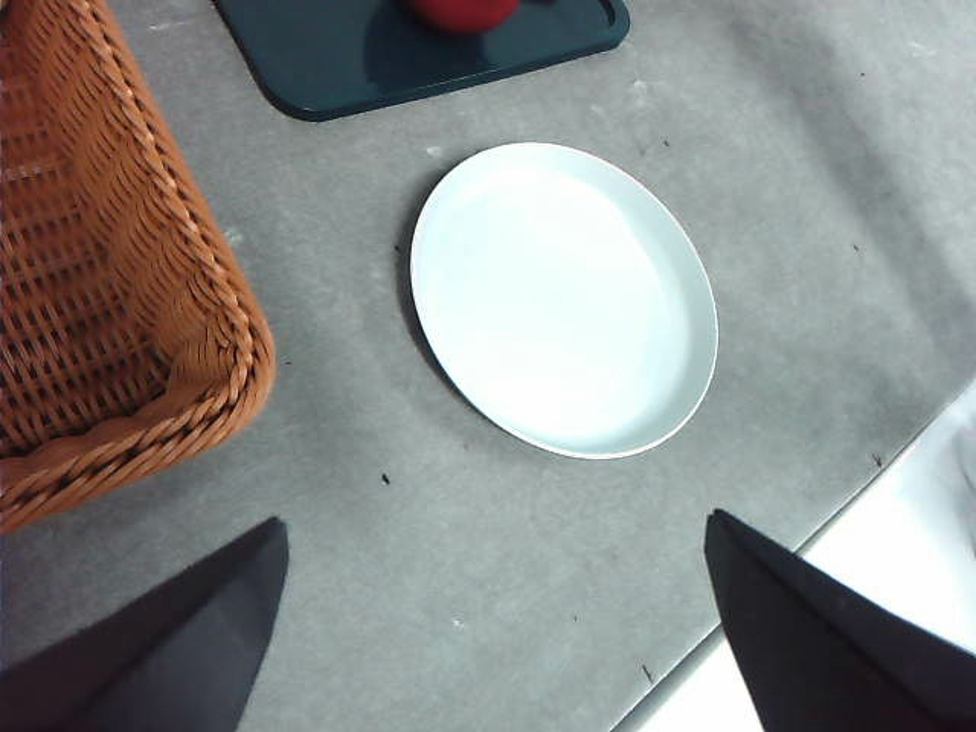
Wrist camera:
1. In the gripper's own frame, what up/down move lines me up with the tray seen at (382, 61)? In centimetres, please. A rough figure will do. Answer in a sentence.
For the arm to point straight at the tray seen at (382, 61), its up/down shift in the end effector's frame is 10 centimetres up.
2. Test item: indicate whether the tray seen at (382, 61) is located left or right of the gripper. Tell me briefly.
From what I can see, left.
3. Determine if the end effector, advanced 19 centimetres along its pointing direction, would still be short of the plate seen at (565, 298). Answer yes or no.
Yes
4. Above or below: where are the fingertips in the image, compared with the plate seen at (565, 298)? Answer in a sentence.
The fingertips appear below the plate seen at (565, 298) in the image.
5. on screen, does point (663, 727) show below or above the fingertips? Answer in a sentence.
In the camera image, point (663, 727) is below the fingertips.
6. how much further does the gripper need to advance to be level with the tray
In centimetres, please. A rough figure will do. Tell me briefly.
33 centimetres from the fingertips.
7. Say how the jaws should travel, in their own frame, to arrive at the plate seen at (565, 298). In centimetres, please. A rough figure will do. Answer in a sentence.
Move the gripper 4 centimetres right, 3 centimetres down and 28 centimetres forward.
